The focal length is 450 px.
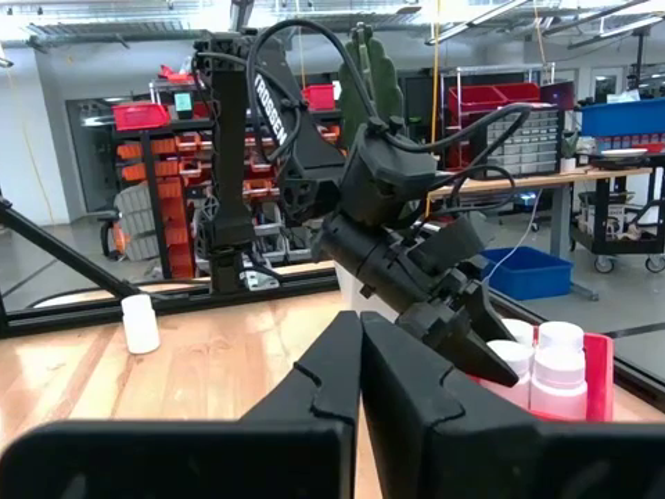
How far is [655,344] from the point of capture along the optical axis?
2135mm

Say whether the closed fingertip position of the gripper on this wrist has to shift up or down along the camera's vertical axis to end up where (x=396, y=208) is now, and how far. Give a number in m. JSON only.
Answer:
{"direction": "up", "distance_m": 0.054}

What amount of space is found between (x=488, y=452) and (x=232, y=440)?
0.083 feet

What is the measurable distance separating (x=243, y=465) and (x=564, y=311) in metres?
2.857

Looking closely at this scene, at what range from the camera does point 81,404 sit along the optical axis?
461 mm

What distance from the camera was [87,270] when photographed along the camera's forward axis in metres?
0.665

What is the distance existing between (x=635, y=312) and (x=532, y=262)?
25.85 inches

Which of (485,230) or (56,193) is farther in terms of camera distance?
(56,193)

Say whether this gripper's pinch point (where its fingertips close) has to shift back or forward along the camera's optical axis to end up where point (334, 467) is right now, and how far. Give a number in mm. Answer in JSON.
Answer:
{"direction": "back", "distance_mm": 74}

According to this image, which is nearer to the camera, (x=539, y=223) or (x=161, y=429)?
(x=161, y=429)

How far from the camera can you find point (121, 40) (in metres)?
4.753

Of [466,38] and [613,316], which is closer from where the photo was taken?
[613,316]

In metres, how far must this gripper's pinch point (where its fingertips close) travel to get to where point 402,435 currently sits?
0.040

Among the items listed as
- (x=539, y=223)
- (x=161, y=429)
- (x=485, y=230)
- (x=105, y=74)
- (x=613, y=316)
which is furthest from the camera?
(x=105, y=74)

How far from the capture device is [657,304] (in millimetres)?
2583

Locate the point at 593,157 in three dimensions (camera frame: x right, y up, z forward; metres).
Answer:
(1.619, 0.573, 2.854)

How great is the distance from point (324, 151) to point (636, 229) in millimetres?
3384

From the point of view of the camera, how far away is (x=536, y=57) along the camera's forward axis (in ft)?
16.662

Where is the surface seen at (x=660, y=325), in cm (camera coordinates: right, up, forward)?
(164.8, -38.1, 231.9)

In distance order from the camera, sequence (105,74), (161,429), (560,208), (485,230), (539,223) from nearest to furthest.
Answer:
1. (161,429)
2. (485,230)
3. (560,208)
4. (539,223)
5. (105,74)

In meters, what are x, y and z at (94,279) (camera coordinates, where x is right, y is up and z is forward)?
(-0.364, -0.046, 0.669)

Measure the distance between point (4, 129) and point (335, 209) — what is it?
5705mm

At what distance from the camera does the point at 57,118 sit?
4.786 meters

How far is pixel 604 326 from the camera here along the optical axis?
2.357 metres

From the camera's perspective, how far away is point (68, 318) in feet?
2.191

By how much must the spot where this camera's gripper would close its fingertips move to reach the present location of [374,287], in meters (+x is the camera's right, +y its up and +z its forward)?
(0.031, -0.015, 0.293)
